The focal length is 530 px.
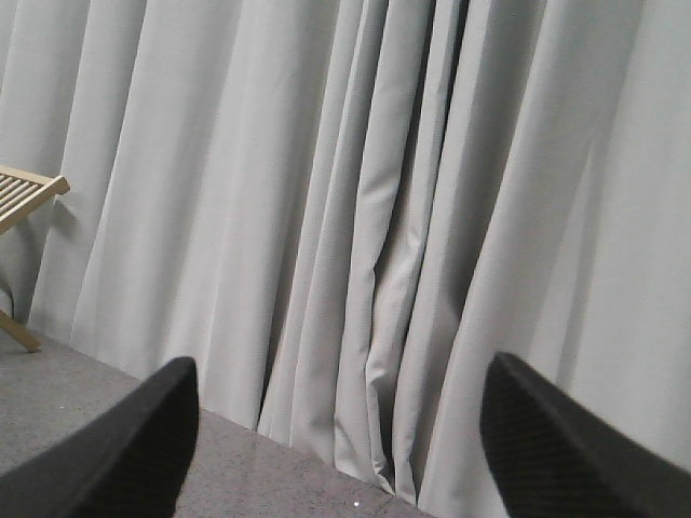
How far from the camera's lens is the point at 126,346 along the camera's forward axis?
0.817m

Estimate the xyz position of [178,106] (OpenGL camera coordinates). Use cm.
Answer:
(-25.0, 20.7, -78.0)

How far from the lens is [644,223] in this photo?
0.540 m

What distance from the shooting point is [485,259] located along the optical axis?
22.24 inches

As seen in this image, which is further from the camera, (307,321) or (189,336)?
(189,336)

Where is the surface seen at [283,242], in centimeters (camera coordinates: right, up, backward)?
(-8.9, 0.7, -71.6)

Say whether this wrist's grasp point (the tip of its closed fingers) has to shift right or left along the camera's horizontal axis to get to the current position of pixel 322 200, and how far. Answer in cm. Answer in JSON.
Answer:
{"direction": "left", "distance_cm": 3.4}

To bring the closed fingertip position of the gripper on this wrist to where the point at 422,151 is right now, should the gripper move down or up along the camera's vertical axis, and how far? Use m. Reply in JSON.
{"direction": "up", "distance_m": 0.140}

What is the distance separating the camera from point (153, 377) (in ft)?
0.325

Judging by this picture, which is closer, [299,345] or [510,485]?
[510,485]

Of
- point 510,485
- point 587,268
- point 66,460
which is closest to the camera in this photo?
point 66,460

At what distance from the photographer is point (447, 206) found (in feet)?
1.882

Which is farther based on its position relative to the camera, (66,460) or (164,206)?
(164,206)

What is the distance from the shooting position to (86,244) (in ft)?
2.819

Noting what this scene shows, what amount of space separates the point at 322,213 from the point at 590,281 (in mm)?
312

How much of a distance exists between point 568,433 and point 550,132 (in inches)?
20.50

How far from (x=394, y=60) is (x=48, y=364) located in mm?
657

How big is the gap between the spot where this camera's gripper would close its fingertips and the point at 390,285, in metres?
0.484

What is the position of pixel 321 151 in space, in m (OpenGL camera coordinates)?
(-0.035, 0.118, -0.651)

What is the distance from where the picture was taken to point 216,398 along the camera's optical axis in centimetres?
73.6

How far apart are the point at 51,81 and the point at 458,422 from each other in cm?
83.3

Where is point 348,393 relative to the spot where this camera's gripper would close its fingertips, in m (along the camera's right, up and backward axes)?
(-0.002, -0.144, -0.520)

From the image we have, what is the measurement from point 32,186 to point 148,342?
29.4cm

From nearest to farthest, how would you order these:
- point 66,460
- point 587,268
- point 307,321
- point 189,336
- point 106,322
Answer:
point 66,460 → point 587,268 → point 307,321 → point 189,336 → point 106,322

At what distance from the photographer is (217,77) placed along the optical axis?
796 millimetres

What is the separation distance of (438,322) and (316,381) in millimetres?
179

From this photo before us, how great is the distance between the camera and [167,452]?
0.300 feet
